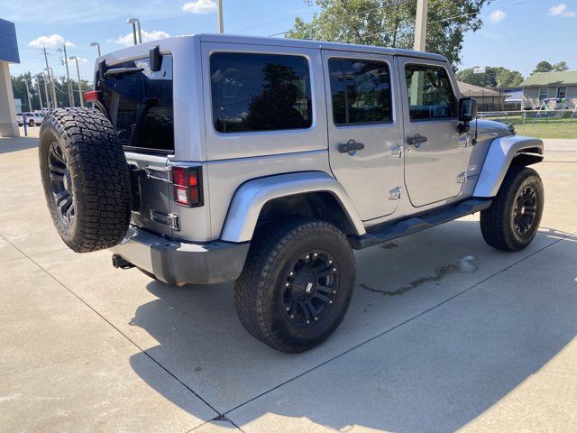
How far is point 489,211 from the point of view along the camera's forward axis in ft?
15.8

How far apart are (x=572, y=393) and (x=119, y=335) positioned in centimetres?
306

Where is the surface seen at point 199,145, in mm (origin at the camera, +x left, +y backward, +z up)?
(510, -2615, 407)

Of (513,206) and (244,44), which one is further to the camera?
(513,206)

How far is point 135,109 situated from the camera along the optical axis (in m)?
3.14

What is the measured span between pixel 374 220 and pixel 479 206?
1447 millimetres

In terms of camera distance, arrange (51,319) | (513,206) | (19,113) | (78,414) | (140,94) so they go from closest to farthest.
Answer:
(78,414), (140,94), (51,319), (513,206), (19,113)

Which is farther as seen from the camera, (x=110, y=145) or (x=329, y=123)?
(x=329, y=123)

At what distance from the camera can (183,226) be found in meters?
2.76

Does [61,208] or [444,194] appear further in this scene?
[444,194]

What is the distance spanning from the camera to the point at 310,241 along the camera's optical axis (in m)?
2.95

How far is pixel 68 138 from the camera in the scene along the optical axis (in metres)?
2.64

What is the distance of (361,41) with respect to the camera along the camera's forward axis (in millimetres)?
30516

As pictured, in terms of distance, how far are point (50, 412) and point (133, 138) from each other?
5.88ft

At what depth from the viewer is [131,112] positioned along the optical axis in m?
3.23

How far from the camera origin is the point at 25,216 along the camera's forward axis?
23.9 feet

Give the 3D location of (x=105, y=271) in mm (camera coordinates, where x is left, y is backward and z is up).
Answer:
(1947, -4855, -582)

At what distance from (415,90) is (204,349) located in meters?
2.75

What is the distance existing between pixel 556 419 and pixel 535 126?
95.5 ft

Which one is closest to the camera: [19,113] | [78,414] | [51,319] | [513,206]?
[78,414]

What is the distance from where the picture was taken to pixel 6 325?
3652mm

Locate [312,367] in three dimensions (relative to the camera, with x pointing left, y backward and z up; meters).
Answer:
(-0.16, -2.98, -0.99)

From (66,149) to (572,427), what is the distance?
3155 mm
